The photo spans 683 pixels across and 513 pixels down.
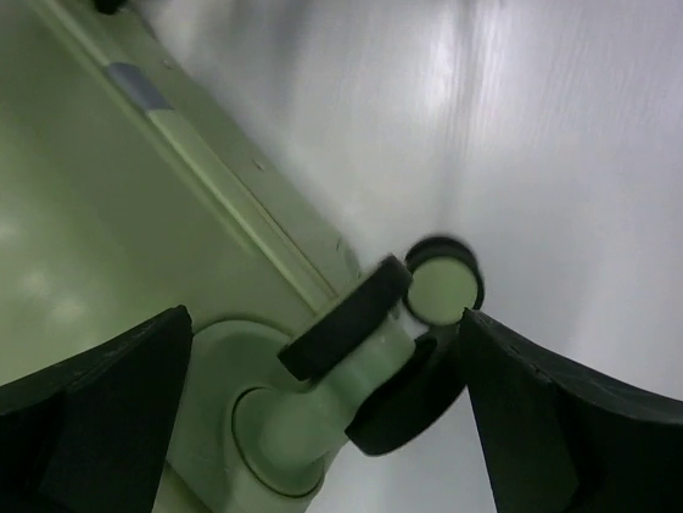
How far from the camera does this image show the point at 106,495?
96 mm

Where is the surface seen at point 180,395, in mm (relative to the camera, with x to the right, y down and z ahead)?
(-47, 41, 139)

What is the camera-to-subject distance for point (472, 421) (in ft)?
1.222

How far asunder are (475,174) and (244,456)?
0.253 metres

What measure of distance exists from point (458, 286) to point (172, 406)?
215 mm

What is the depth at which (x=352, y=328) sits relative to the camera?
0.501ft

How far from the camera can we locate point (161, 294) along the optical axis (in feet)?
0.549

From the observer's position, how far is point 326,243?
32.2 cm

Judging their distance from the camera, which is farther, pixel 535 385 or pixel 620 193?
pixel 620 193

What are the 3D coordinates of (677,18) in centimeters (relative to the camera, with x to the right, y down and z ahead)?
(20.3, -14.4, 28.5)

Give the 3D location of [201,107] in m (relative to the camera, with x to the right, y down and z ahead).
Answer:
(-0.097, -0.103, 0.332)

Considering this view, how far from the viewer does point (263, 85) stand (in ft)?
1.200

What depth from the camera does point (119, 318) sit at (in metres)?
0.157

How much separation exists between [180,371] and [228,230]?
0.316ft

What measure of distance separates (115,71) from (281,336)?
161 mm

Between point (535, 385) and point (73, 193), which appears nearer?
point (535, 385)

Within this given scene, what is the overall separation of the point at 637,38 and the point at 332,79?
0.652 ft

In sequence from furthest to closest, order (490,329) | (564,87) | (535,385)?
(564,87) > (490,329) > (535,385)

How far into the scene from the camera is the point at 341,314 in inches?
5.99

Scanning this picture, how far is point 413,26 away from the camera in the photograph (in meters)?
0.327

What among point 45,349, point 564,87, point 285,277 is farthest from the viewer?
point 564,87

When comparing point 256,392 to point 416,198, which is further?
point 416,198

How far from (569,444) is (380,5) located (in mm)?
326
